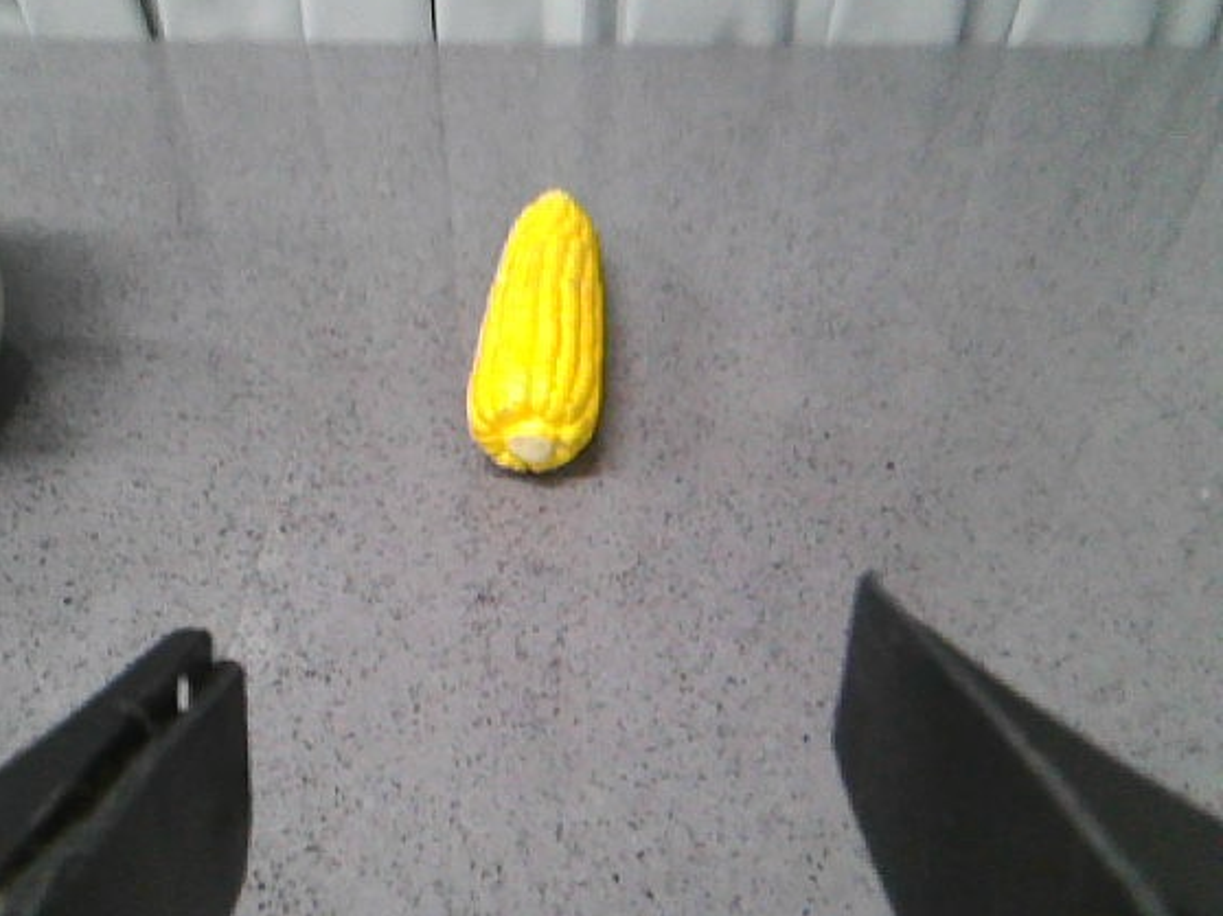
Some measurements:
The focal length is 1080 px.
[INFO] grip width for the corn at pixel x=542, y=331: 51 mm.
